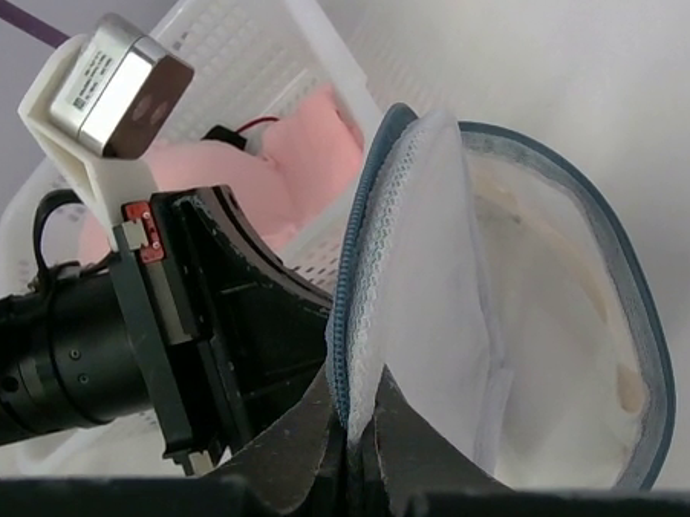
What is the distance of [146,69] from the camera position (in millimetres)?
193

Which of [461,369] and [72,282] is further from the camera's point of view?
[72,282]

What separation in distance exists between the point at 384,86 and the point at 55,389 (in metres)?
0.33

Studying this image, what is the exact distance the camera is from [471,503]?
0.106 ft

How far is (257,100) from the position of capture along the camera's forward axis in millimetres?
521

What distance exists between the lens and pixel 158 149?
44.9 cm

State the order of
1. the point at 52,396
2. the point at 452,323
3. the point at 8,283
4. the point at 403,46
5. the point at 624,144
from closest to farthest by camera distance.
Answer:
the point at 452,323 < the point at 52,396 < the point at 624,144 < the point at 403,46 < the point at 8,283

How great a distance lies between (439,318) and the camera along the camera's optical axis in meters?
0.17

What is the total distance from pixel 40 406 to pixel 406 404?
0.544 feet

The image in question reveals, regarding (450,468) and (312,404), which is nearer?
(450,468)

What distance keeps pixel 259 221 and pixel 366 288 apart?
0.985 feet

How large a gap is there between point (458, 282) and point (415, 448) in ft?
0.34

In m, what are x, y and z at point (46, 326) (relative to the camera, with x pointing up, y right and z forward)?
(-0.024, -0.106, 0.216)

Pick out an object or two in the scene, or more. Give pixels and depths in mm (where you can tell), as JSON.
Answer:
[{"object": "bra", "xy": [556, 332], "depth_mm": 326}, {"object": "plastic bin", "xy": [265, 3]}]

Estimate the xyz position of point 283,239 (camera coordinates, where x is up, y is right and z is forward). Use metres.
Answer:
(0.012, -0.040, 0.401)

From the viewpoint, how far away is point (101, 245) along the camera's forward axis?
0.43 meters

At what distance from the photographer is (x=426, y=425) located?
9.6 centimetres

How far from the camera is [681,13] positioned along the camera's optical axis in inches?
13.37
